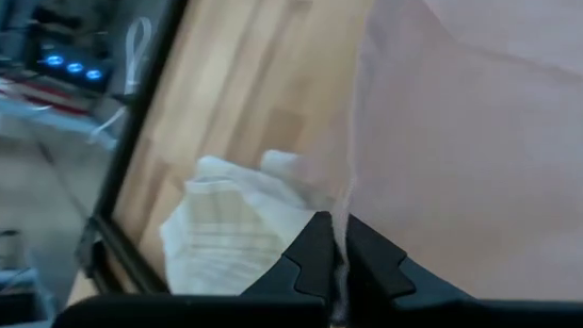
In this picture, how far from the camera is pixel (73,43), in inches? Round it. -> 112 in
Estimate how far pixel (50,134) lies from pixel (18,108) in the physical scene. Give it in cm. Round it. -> 130 cm
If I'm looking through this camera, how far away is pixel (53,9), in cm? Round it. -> 295 cm
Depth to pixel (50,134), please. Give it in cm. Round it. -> 333 cm
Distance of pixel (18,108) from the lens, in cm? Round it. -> 219 cm
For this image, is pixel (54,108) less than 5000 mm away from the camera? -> yep
